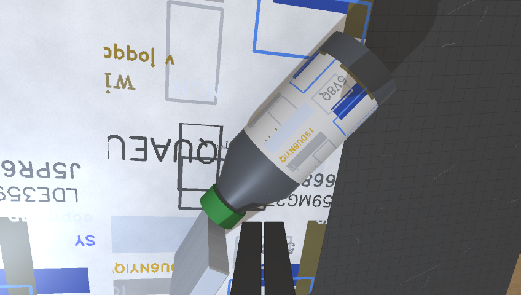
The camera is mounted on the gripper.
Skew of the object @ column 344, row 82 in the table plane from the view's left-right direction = 46°
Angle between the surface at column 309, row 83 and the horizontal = 53°
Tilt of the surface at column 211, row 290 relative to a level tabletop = 0°
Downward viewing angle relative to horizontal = 68°
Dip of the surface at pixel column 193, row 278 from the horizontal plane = 90°
